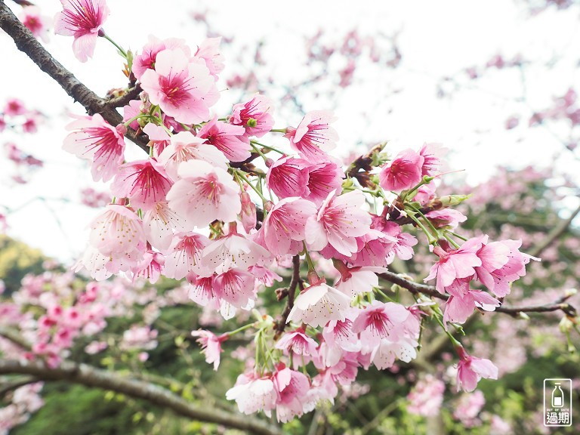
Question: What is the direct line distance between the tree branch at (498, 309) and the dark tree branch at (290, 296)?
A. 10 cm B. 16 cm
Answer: A

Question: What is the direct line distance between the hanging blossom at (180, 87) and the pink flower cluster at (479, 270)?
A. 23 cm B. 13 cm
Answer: B

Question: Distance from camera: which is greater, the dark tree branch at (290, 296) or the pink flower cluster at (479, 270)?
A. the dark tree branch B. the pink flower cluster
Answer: A

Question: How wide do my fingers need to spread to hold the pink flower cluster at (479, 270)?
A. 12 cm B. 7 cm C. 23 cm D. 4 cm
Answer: D

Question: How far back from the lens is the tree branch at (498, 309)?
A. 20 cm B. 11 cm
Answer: A

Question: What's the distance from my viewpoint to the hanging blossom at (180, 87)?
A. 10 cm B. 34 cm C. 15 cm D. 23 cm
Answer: C

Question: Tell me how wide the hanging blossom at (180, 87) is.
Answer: 3 cm

